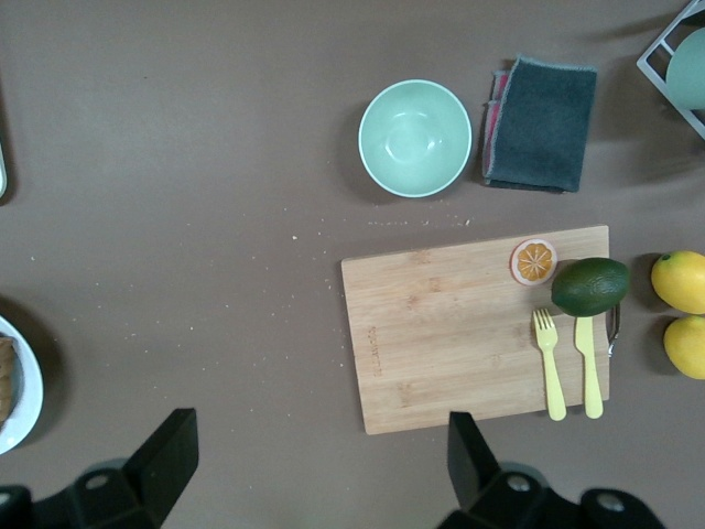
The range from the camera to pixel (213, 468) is 22.8 in.
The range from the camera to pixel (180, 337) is 21.3 in.
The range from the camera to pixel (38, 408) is 20.4 in.
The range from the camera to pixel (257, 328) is 21.3 in.
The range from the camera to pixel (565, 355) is 21.5 in.
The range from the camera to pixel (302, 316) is 21.2 in.
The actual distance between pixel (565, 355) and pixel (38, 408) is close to 26.1 in.
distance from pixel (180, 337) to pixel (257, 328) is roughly 3.9 in
